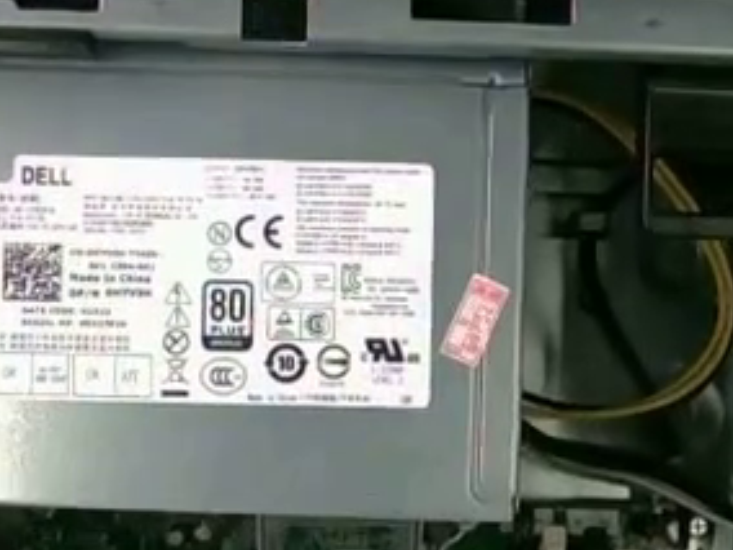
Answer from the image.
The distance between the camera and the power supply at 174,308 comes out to 17.6 centimeters.
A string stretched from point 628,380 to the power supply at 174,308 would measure 19.8 centimeters.
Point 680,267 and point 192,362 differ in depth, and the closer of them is point 192,362.
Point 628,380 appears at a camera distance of 33.3 centimeters.
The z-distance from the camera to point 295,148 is 18.1 centimeters.
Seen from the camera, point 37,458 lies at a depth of 17.2 centimeters.
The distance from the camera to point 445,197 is 18.2 centimeters.
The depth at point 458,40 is 17.6 centimeters.
